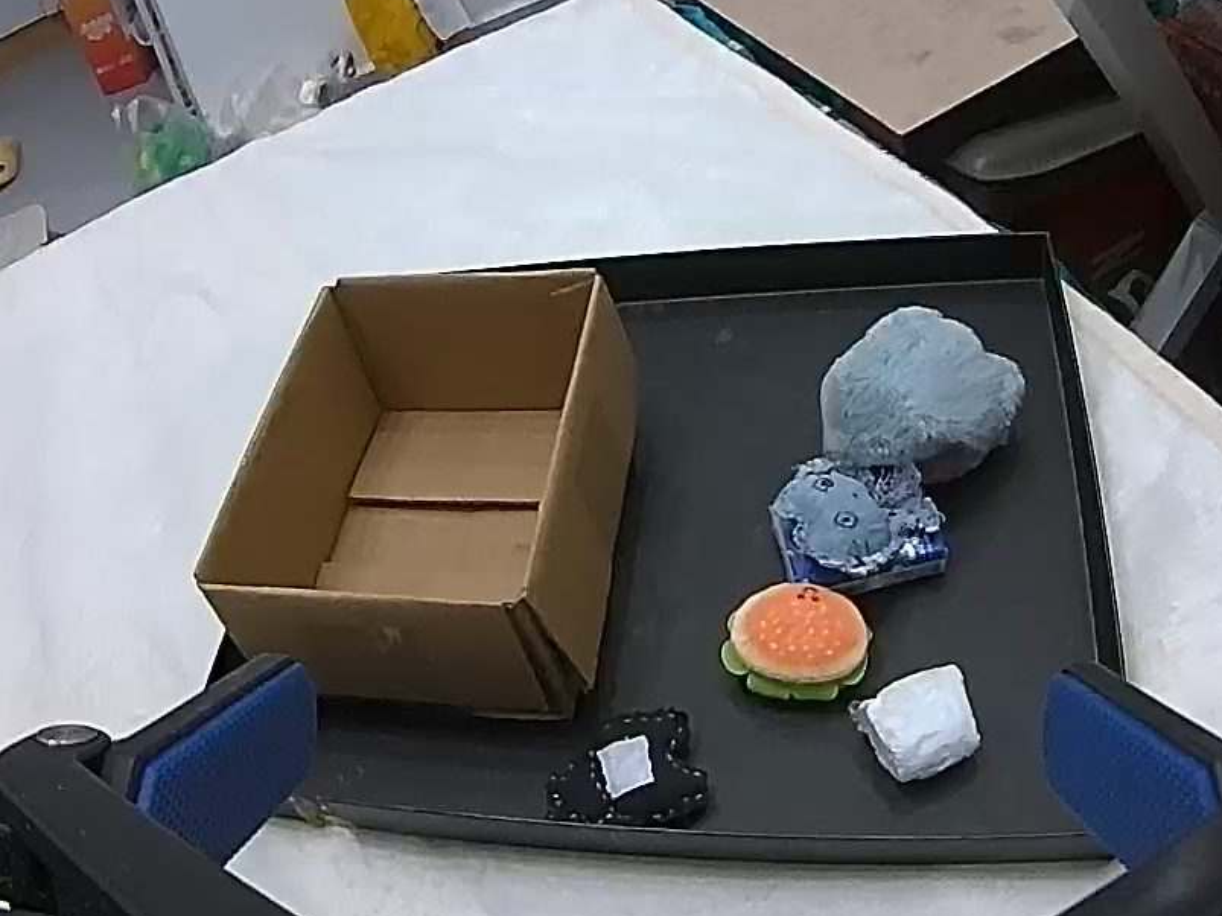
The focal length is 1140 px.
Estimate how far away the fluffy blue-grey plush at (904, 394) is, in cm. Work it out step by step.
Real span ≈ 8.9 cm
Opposite edges: (835, 362), (1005, 441)
Span in the image = √((1005 - 835)² + (441 - 362)²) = 187 px
Distance = focal length × real span / span in the image = 1140 × 8.9 / 187 = 54.3 cm
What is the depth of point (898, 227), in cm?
68.7
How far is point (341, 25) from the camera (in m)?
1.790
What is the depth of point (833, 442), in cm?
52.2
